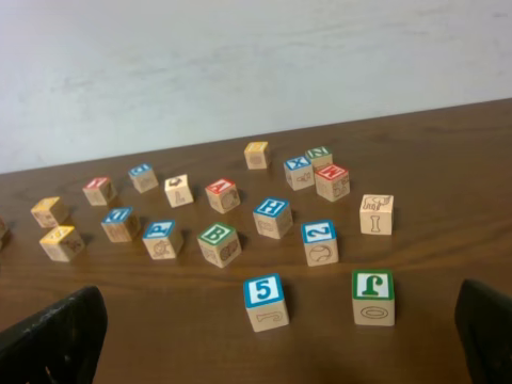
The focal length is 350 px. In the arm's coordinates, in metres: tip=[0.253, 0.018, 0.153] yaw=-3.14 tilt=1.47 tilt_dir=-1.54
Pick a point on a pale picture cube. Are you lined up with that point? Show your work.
Pale picture cube: pixel (318, 234)
Going straight down, the gripper lands: below the picture
Offset right in the picture ≈ 0.013 m
Offset up in the picture ≈ 0.194 m
Picture right, in the arm's axes = (cos(yaw), sin(yaw)) = (cos(-3.14), sin(-3.14)) = (-1.000, -0.002)
Picture up, in the arm's axes = (-sin(yaw), cos(yaw)) = (0.002, -1.000)
Move = offset right × picture right + offset up × picture up = 0.013 × (-1.000, -0.002) + 0.194 × (0.002, -1.000) = (-0.013, -0.194) m
Target = tip + move = (0.253, 0.018) + (-0.013, -0.194) = (0.240, -0.176) m
Distance to move = √((-0.013)² + (-0.194)²) = 0.194 m
Lined up (within 0.02 m)? 0.194 ≥ 0.02, so no
